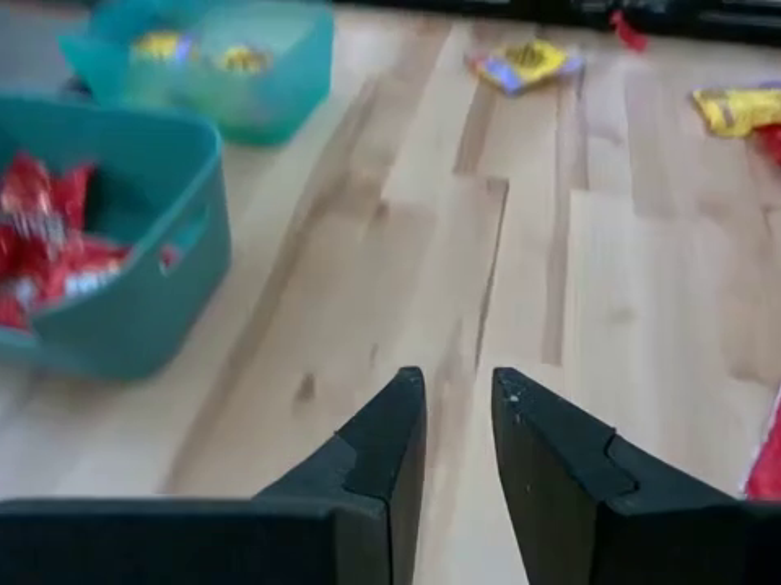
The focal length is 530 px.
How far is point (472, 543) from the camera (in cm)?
22.3
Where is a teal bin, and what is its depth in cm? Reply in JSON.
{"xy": [261, 104], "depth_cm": 38.2}
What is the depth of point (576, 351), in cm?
28.7
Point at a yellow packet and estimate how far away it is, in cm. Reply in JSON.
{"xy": [741, 108], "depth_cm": 42.7}
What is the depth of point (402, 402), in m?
0.087
